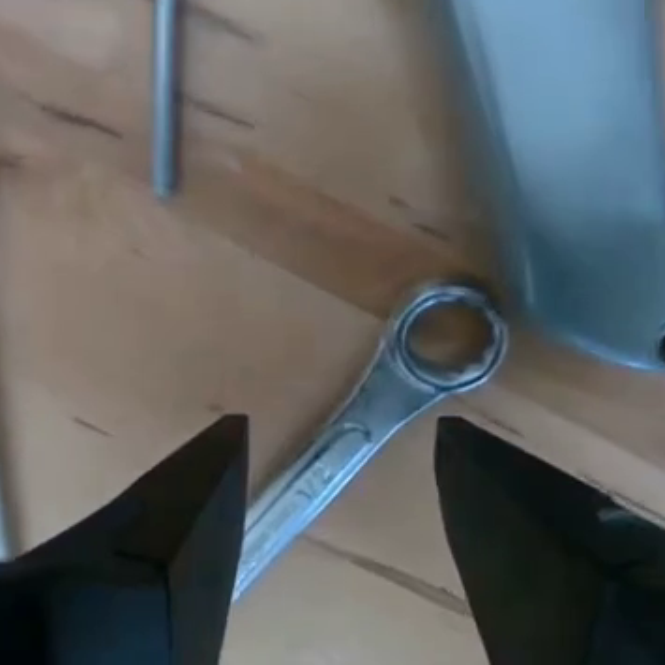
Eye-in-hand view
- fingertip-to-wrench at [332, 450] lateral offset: 2 mm left.
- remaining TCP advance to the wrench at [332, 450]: 7 mm.
